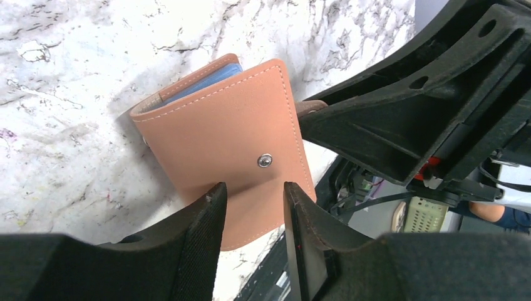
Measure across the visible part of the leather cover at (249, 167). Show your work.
Real size ~ 10.8 cm
Endpoints: (196, 71), (281, 224)
Size in pixels = sqrt((281 - 196)**2 + (224 - 71)**2) = 175 px
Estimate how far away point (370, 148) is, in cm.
17.4
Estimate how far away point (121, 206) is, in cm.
13.7
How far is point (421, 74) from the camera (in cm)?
14.1
